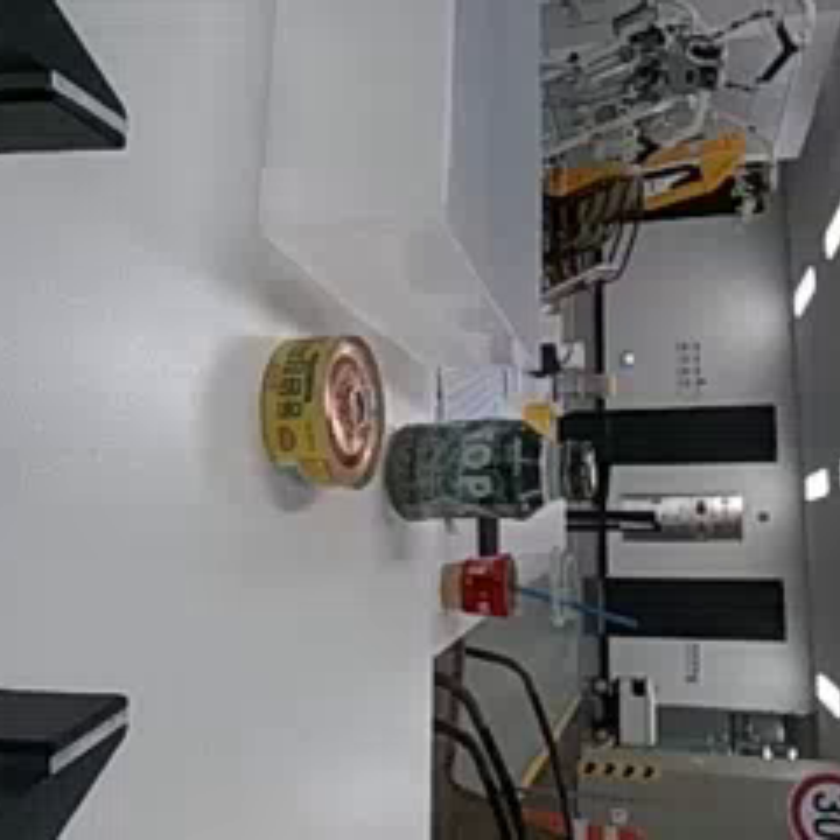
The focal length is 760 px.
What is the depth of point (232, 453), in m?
0.321
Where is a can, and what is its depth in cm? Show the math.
Location: (323, 376)
Opposite edges: (323, 337), (323, 484)
Size in the image = 484 - 337 = 147 px
Actual size ≈ 6.8 cm
Depth = focal length · actual size / size in the image = 760 · 6.8 / 147 = 35.2 cm
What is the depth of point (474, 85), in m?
0.633
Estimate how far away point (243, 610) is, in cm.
32.3
